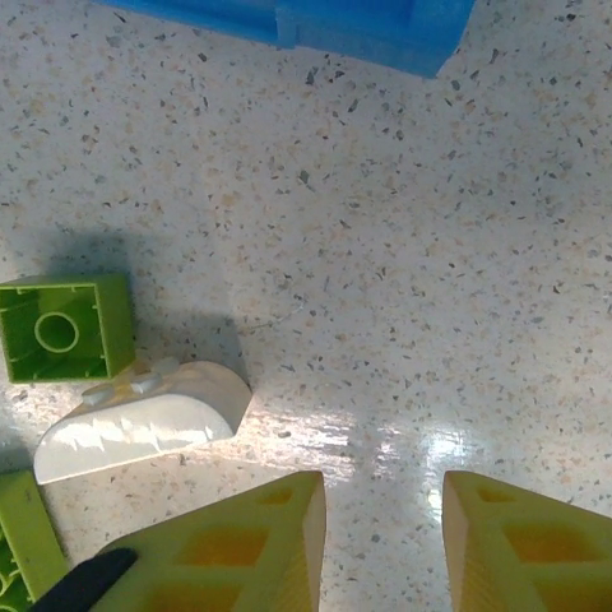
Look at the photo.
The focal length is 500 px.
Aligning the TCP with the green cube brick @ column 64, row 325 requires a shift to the left.
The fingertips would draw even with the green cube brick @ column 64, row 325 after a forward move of 7.3 cm.
